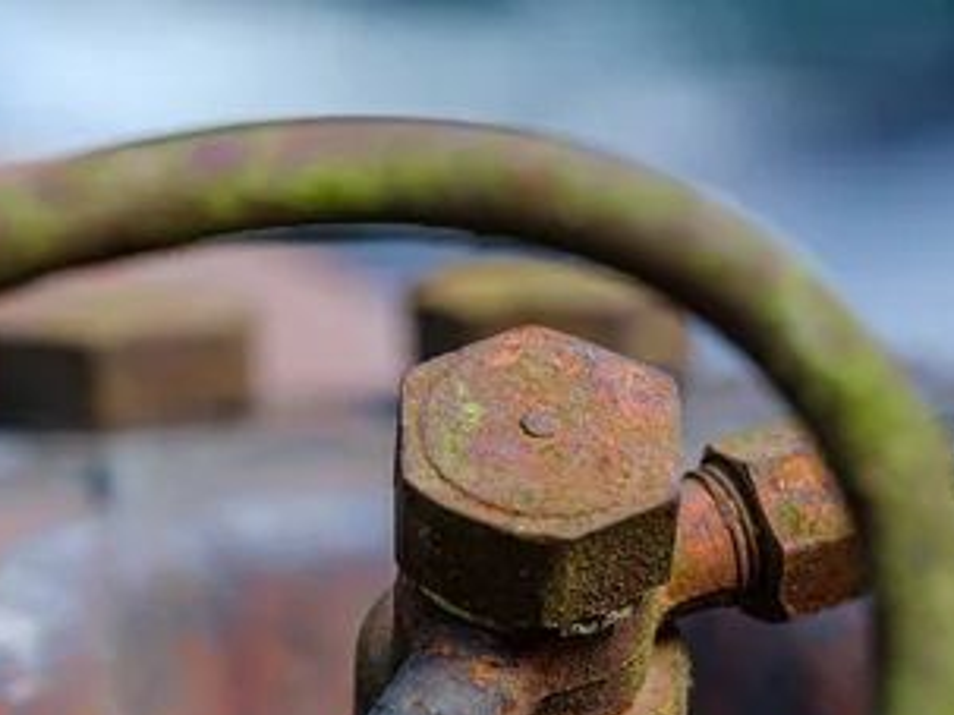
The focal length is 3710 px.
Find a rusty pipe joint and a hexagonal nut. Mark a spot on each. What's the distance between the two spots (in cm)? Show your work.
Rusty pipe joint: at (791, 521), depth ~ 33.9 cm
Hexagonal nut: at (536, 480), depth ~ 32.5 cm
Difference in the image plane ~ 2.4 cm
Depth difference = 33.9 - 32.5 = 1.4 cm
Total distance = sqrt(difference in the image plane**2 + depth difference**2) = sqrt(2.4**2 + 1.4**2) = 2.8 cm
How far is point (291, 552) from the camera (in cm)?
44.1
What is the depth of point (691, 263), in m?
0.318
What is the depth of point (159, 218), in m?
0.332
